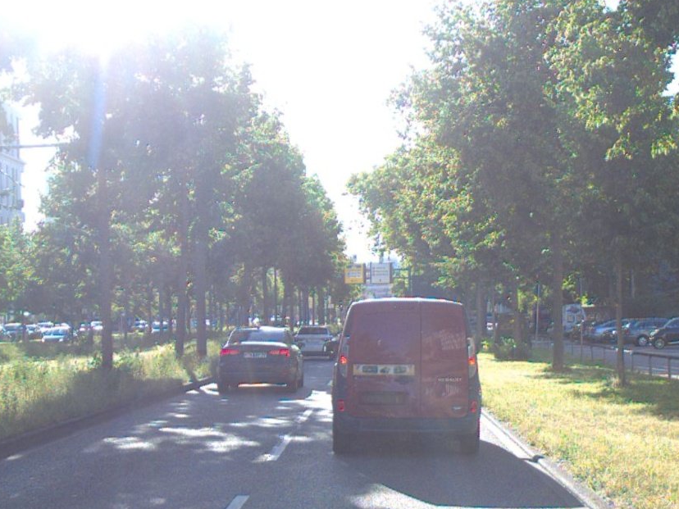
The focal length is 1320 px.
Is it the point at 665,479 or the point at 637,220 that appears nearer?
the point at 665,479

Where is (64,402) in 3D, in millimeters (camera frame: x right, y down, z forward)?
(-4063, 2091, 19826)

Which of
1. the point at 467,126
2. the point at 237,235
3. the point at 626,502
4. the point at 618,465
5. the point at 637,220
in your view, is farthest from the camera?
the point at 237,235

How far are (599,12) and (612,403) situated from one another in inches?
244

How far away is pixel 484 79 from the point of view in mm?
36905

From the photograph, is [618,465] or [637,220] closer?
[618,465]

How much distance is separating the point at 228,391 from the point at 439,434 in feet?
48.4

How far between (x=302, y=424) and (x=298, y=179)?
38784 millimetres

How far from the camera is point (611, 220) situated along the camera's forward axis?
28331mm

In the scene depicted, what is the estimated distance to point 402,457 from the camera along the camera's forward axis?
586 inches

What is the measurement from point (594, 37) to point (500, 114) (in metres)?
19.4

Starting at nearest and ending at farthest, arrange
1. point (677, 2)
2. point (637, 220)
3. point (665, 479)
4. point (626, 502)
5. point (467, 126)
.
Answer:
point (626, 502)
point (665, 479)
point (677, 2)
point (637, 220)
point (467, 126)

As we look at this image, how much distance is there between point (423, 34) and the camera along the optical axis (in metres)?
37.6

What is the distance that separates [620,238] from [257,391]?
841cm

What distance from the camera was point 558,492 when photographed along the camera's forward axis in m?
11.8

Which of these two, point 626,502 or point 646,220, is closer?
point 626,502

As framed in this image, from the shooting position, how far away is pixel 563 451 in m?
14.7

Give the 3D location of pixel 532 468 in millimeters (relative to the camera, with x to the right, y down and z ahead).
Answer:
(2022, 2140, 13731)

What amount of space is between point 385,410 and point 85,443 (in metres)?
4.34

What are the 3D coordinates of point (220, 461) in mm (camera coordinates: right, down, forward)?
(-1311, 2168, 14570)

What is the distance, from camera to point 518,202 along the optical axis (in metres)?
35.1

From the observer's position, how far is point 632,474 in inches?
477

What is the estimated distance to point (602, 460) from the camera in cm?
1341
